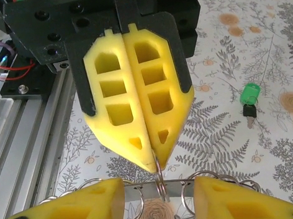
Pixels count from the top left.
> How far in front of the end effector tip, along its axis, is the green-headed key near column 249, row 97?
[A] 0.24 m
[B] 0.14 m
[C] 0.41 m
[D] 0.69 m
A
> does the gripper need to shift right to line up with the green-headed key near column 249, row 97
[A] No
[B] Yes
B
